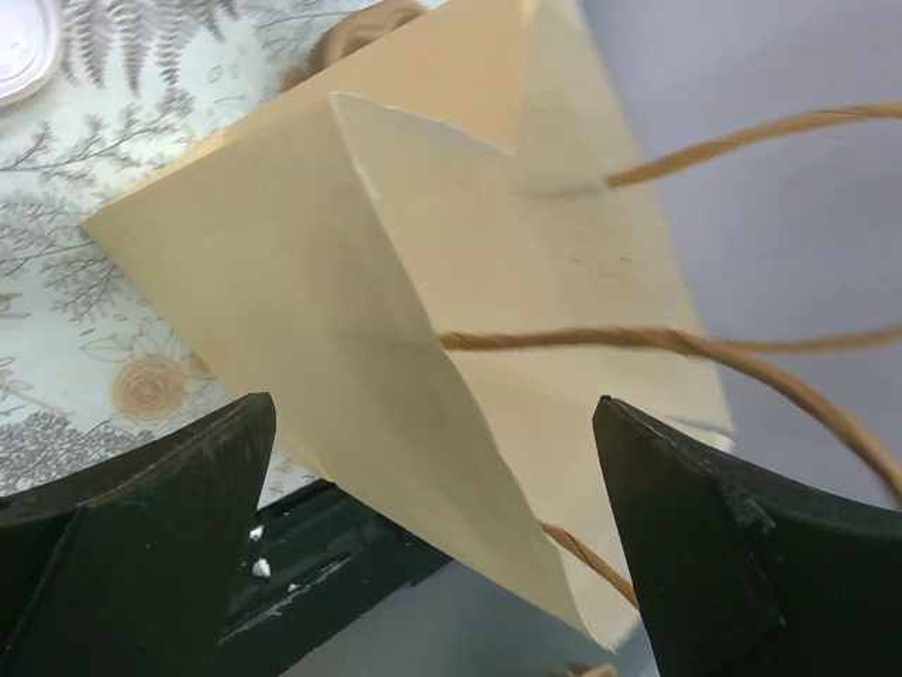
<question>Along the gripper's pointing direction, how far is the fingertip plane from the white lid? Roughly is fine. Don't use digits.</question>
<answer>Two hundred nineteen millimetres.</answer>
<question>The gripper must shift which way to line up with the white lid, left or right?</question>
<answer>Left.</answer>
